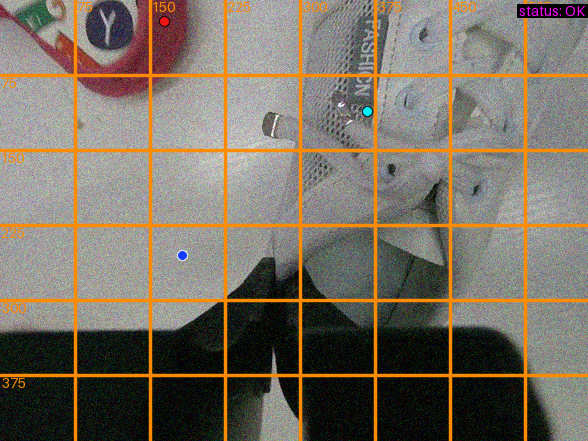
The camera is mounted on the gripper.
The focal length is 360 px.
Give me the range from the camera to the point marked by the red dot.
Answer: The distance between the lens and the point marked by the red dot is 183 millimeters.
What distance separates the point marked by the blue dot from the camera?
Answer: The distance between the lens and the point marked by the blue dot is 248 millimeters.
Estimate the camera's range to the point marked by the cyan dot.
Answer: From the viewpoint of this photo, the point marked by the cyan dot is 116 millimeters away.
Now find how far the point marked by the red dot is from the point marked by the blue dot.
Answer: Measured point to point, the point marked by the blue dot and the point marked by the red dot are 142 millimeters apart.
